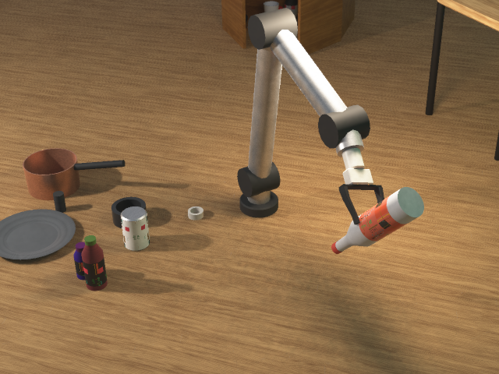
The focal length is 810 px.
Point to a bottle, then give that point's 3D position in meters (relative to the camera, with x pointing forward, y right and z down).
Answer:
[93, 265], at (2.123, -0.409, 0.206)

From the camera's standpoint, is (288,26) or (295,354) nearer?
(295,354)

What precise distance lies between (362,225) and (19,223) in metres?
1.087

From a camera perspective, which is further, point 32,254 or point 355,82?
point 355,82

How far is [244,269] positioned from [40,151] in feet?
2.782

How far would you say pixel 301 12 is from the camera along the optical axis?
3.362 metres

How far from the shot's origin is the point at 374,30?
3.727 meters

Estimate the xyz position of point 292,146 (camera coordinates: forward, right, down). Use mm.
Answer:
(2821, 151, -143)

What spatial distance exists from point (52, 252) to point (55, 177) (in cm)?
31.2

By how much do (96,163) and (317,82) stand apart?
2.740 feet

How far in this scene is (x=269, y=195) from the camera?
8.059 feet

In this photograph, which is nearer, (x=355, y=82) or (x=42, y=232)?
(x=42, y=232)

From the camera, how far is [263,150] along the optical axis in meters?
2.327

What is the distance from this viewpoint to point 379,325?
6.672 ft

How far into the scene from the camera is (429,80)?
2.931 m

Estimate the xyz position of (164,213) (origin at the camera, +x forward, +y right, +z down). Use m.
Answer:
(2.480, -0.260, 0.080)

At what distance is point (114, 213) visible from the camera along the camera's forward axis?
7.883ft

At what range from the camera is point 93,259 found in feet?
6.931
